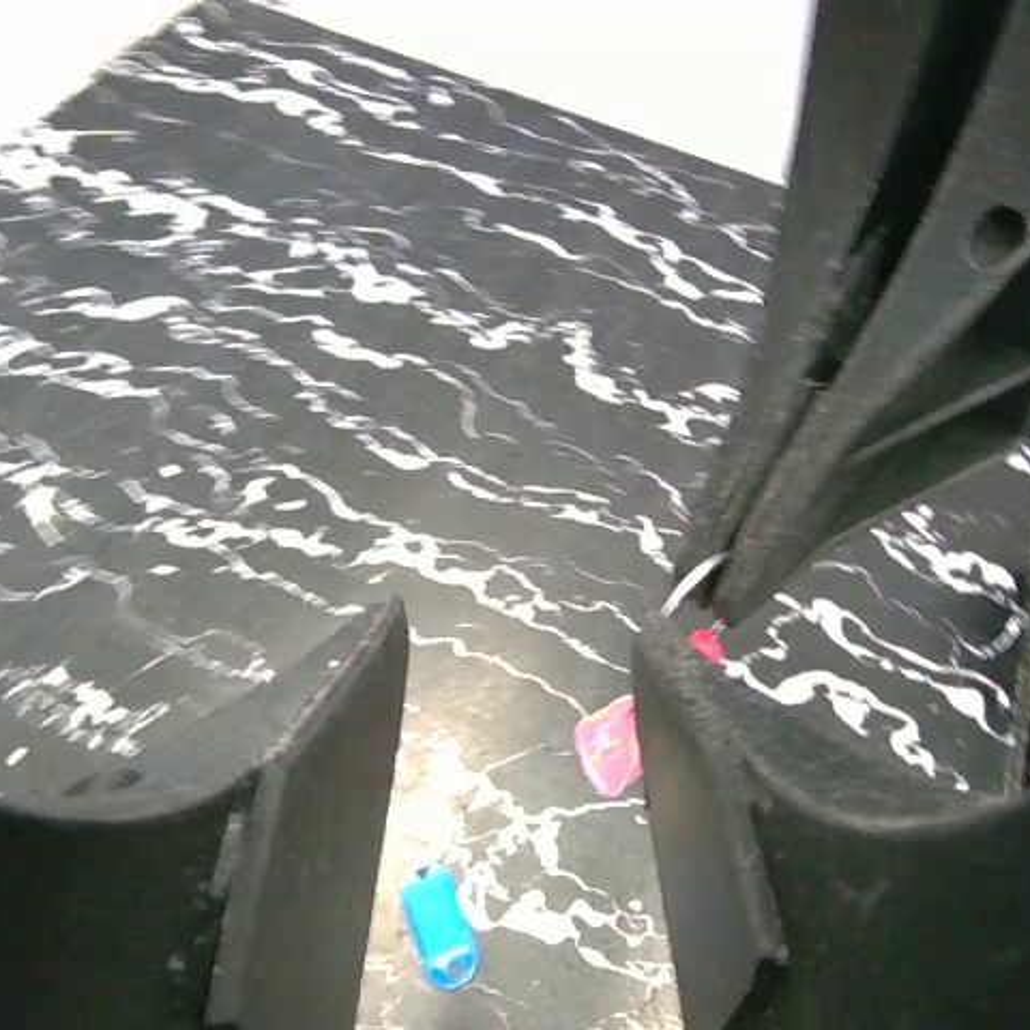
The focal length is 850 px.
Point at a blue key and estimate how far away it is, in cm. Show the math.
Location: (443, 934)
Edges: (419, 870), (460, 985)
Apparent size = sqrt((460 - 419)^2 + (985 - 870)^2) = 122 px
Actual size ≈ 4.6 cm
Depth = focal length * actual size / apparent size = 850 * 4.6 / 122 = 32.0 cm
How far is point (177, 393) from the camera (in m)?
0.47
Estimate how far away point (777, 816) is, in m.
0.07
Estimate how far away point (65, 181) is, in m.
0.55
